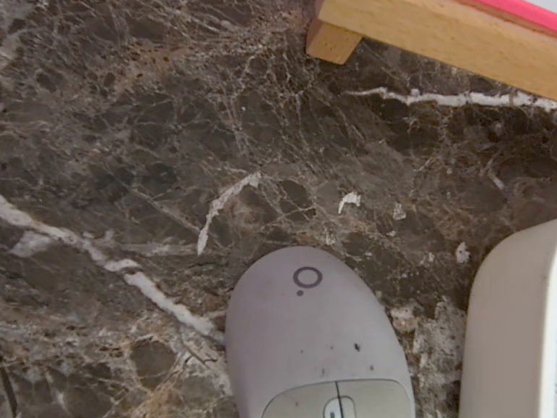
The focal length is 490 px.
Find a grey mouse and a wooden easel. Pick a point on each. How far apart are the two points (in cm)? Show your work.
Grey mouse: pixel (317, 361), depth ≈ 16.7 cm
Wooden easel: pixel (370, 1), depth ≈ 16.6 cm
Offset across the image ≈ 11.6 cm
Depth offset = 16.7 - 16.6 = 0.1 cm
Distance = √(offset across the image² + depth offset²) = √(11.6² + 0.1²) = 11.6 cm
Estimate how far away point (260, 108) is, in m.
0.210
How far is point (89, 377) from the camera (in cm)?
17.8
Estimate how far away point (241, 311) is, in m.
0.184
